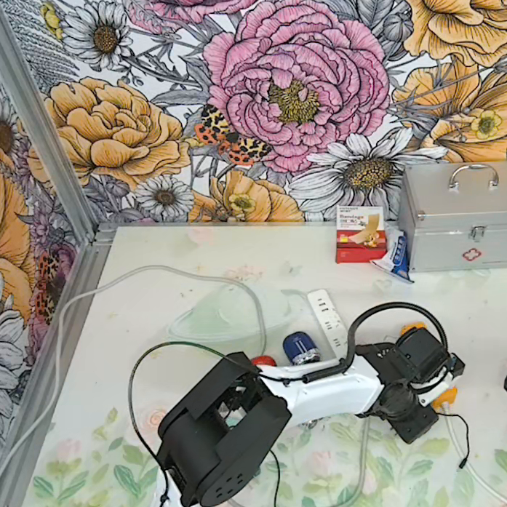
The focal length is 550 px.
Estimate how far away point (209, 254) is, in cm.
120.6
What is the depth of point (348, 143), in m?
1.115
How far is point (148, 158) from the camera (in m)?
1.141
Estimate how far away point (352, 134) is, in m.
1.095
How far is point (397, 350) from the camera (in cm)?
76.7
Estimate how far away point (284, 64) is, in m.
0.981
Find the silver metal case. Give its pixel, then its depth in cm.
(481, 213), 104.9 cm
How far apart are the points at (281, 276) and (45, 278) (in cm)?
47.0
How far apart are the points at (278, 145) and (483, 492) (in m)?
0.735
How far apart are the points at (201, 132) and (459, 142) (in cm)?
51.7
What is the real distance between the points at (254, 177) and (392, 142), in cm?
30.1
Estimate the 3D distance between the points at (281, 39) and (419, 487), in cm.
77.7
